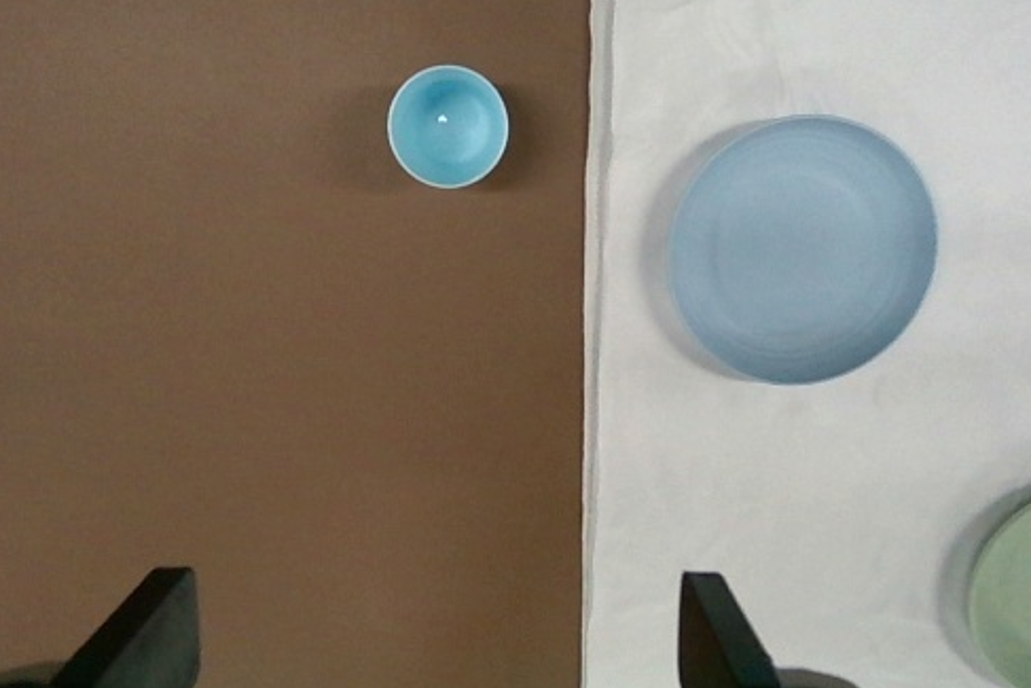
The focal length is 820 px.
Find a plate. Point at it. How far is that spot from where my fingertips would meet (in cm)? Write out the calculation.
Where the fingertips would meet: at (437, 620), depth ≈ 16.4 cm
Plate: at (805, 236), depth ≈ 60.6 cm
Ahead = object depth − fingertip depth = 60.6 − 16.4 = 44.2 cm
Right of the fingertips ≈ 24.4 cm
Down from the fingertips ≈ -11.7 cm
Straight-line distance = √(ahead² + right² + down²) = √(44.2² + 24.4² + (-11.7)²) = 51.8 cm
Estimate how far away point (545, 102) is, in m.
0.597
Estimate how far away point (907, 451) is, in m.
0.647
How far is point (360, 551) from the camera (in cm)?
66.8
